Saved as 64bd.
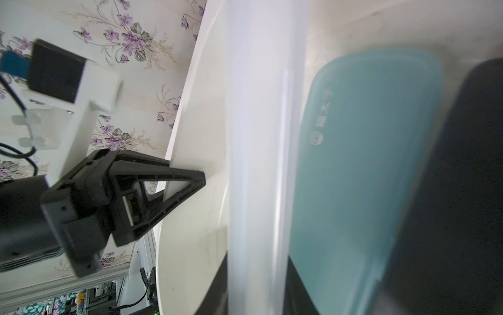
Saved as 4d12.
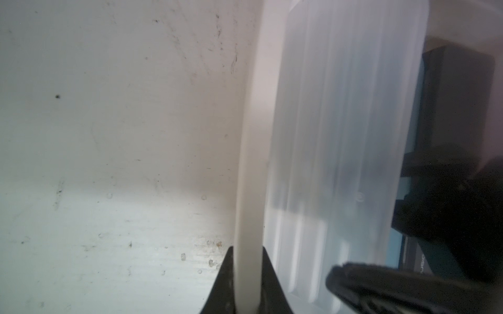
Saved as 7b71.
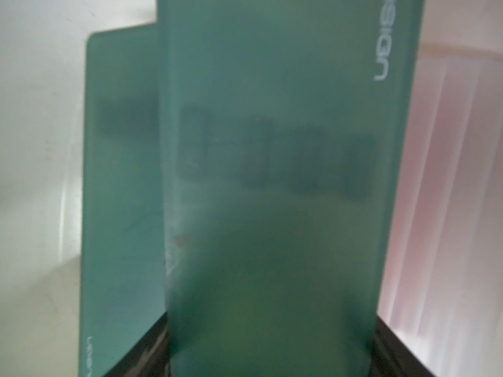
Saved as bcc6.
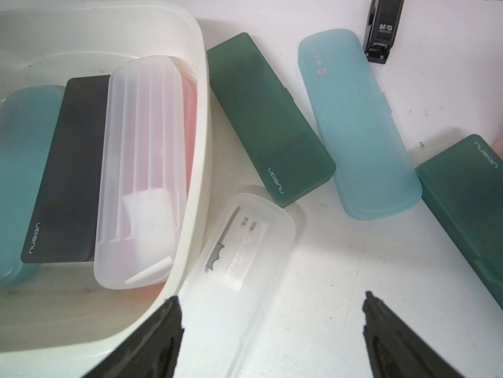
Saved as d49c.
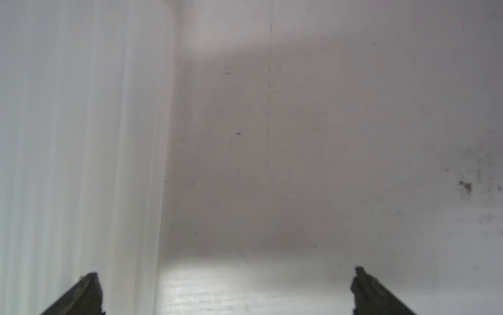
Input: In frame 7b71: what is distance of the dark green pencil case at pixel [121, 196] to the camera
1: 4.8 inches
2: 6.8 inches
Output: 1
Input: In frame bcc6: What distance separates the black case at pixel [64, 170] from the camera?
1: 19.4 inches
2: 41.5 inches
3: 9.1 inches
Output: 3
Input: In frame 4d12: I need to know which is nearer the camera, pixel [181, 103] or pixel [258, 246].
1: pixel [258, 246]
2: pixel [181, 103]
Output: 1
